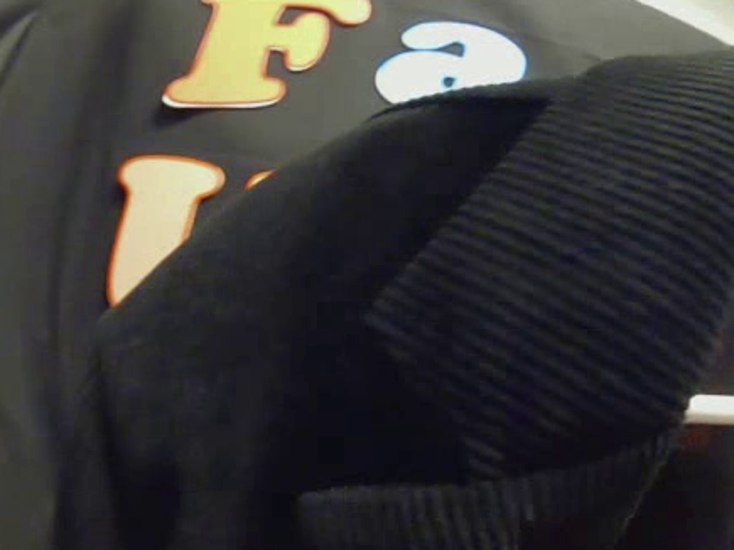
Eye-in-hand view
Length of the straight line joining the spot at pixel (x=0, y=110) and the spot at pixel (x=665, y=243)? [cm] 112.4
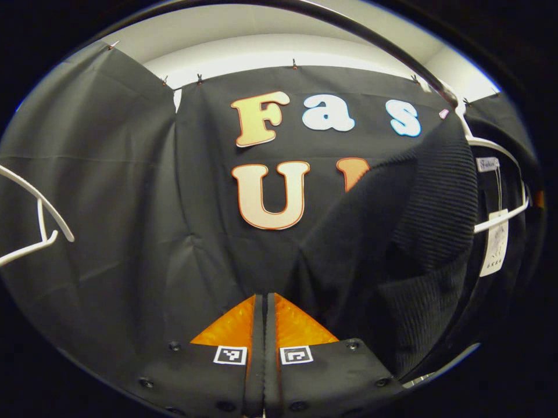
Length of the straight line joining the spot at pixel (x=185, y=290) and the spot at pixel (x=230, y=78)? [cm] 144.4
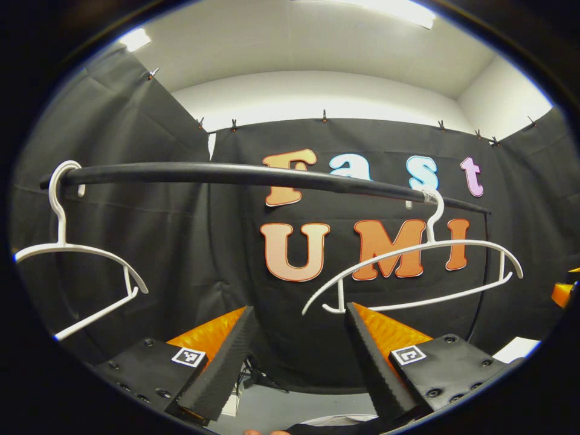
Length of the straight line joining the spot at pixel (x=283, y=264) and the spot at pixel (x=258, y=289)? [cm] 23.0
